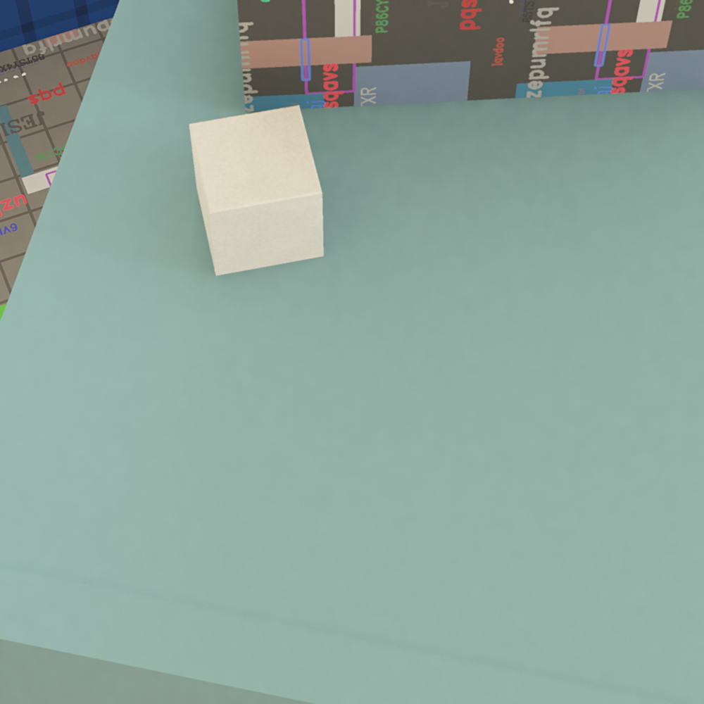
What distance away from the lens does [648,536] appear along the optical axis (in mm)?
381

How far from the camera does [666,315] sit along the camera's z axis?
41.0 cm

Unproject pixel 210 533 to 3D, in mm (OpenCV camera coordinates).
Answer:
(-30, 38, 382)

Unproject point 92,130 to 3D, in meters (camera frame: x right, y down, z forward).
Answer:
(-0.062, -0.053, 0.437)

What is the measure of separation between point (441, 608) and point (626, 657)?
0.126 feet

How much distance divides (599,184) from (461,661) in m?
0.124

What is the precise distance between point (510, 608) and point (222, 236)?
103 millimetres

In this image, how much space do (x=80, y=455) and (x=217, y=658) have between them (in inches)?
2.20

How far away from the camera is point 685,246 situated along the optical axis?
1.376ft

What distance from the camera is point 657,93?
17.43 inches

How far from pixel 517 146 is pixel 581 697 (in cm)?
13.8

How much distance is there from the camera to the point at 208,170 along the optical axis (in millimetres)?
399

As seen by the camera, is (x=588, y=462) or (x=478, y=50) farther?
(x=478, y=50)

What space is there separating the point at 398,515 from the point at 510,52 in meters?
0.116

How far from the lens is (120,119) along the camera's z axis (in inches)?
17.26

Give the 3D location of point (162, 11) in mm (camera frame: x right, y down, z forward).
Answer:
(-47, -85, 456)

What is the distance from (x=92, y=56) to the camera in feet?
3.943

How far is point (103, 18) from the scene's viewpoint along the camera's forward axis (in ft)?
3.992

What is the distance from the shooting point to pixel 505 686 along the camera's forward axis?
364 millimetres

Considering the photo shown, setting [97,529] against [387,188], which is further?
[387,188]
